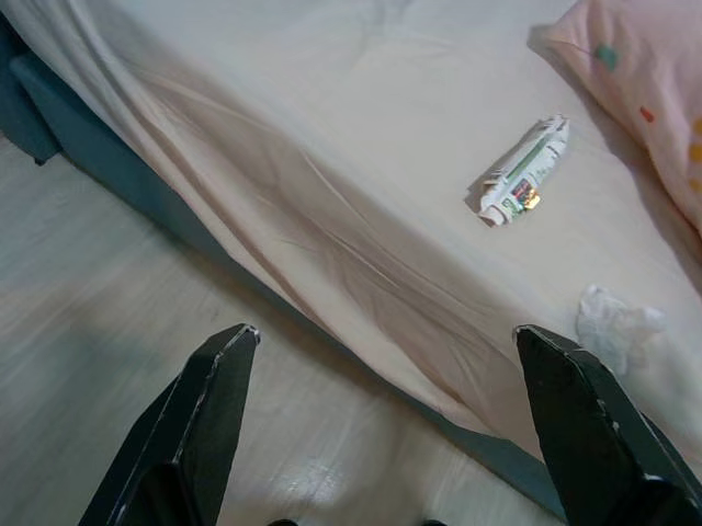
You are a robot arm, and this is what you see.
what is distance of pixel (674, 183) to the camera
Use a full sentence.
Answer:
Pixel (674, 183) appears at a camera distance of 41.8 cm.
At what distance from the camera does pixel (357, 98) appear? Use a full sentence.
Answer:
Seen from the camera, pixel (357, 98) lies at a depth of 40.4 cm.
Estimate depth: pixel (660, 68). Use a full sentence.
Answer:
The camera sees pixel (660, 68) at a depth of 40.3 cm.
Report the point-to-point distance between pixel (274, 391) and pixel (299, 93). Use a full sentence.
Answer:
Measured point to point, pixel (274, 391) and pixel (299, 93) are 47.5 cm apart.
